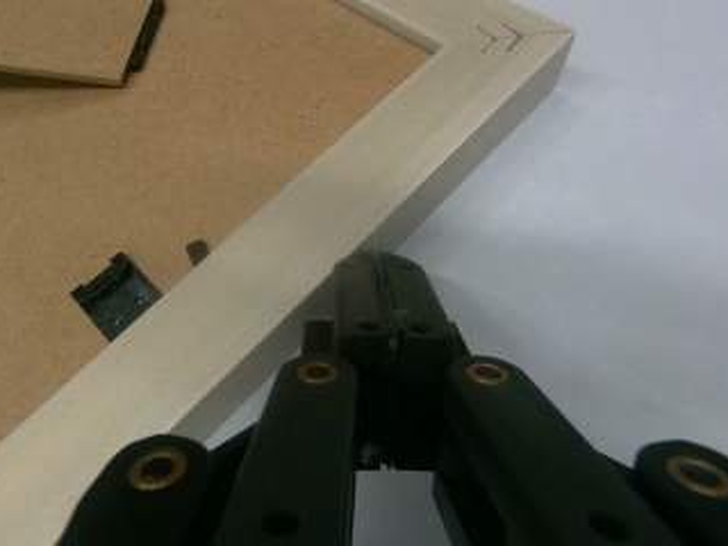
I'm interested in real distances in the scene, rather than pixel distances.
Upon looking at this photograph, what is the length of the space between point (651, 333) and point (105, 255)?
0.139 meters

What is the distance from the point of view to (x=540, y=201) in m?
0.136

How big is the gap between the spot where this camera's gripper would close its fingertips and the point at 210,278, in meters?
0.034

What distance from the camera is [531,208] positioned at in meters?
0.136

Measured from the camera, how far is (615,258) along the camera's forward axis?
0.126 m

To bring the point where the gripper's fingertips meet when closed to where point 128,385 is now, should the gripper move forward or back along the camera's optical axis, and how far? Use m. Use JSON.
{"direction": "back", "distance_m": 0.019}

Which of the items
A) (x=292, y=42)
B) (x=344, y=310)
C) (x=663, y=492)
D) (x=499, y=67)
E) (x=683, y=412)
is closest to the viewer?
(x=663, y=492)

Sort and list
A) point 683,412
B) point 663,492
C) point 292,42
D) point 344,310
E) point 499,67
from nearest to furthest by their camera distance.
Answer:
point 663,492
point 344,310
point 683,412
point 499,67
point 292,42

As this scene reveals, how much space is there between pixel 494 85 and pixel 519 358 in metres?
0.069

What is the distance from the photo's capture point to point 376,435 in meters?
0.079

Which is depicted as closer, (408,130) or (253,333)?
(253,333)

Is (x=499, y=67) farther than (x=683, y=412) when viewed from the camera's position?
Yes

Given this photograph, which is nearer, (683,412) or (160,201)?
(683,412)

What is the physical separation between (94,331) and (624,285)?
128 mm

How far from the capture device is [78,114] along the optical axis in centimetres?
16.4

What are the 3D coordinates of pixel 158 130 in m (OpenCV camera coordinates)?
(-0.068, -0.047, 0.158)

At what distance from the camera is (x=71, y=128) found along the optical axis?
162mm

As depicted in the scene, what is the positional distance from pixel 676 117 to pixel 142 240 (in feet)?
0.498

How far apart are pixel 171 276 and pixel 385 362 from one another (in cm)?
7.0

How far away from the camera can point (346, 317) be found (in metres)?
0.081

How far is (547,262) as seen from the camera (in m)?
0.128

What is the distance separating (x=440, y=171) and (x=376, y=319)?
5.0 cm

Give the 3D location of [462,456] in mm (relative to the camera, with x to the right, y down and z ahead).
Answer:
(14, 26, 70)

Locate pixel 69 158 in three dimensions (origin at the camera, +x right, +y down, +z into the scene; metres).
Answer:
(-0.098, -0.038, 0.157)

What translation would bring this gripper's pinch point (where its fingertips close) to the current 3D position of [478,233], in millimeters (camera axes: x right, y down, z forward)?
(29, -17, 16)

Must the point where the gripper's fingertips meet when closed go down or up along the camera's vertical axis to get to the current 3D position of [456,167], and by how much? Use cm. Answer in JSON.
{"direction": "up", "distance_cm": 3.2}

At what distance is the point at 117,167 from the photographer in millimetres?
153
